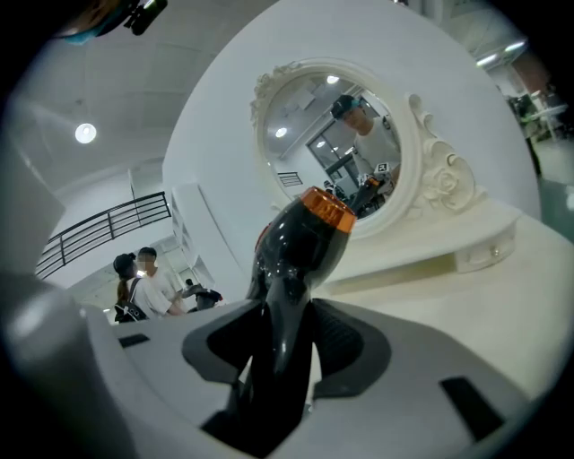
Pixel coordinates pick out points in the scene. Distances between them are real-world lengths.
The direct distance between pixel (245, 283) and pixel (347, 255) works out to 36.9 inches.
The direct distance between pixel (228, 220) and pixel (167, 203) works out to 123.7 inches.
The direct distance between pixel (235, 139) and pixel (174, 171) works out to 66.0 inches.
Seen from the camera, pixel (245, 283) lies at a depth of 42.8 inches.
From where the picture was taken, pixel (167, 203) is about 105.4 inches away.
